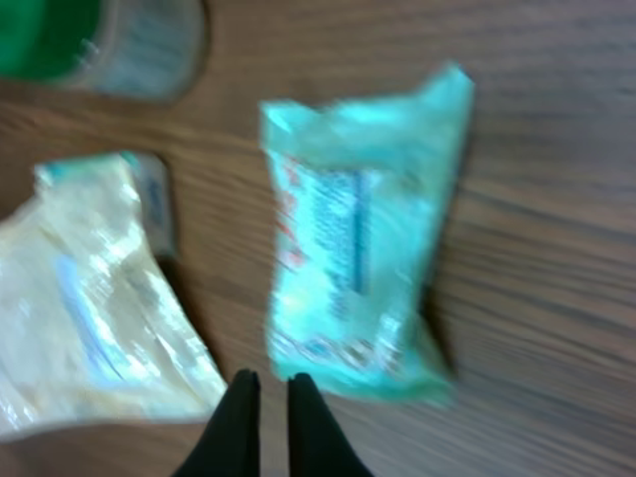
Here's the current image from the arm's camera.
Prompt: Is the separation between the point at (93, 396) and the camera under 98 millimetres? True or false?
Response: false

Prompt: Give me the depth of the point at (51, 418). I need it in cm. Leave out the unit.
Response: 26.9

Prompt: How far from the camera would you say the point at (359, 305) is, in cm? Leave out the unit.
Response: 15.8

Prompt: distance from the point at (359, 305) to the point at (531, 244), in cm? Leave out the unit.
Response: 6.7

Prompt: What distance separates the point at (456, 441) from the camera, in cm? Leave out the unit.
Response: 18.4

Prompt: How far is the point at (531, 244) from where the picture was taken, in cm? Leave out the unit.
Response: 16.2

